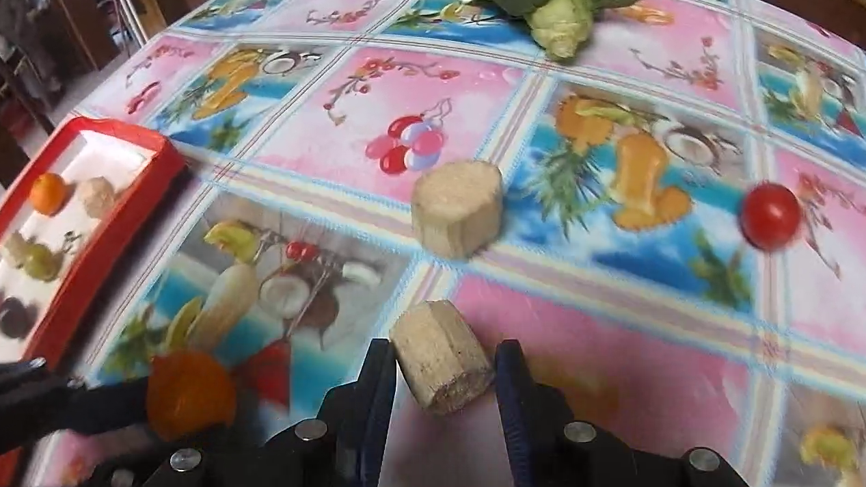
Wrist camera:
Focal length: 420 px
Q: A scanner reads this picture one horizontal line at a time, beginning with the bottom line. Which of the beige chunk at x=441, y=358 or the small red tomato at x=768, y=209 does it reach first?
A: The beige chunk
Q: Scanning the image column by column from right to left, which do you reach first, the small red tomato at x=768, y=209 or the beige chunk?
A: The small red tomato
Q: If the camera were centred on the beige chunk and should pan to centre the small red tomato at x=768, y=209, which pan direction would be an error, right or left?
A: Left
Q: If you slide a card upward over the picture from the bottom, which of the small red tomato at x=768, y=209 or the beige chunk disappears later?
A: The small red tomato
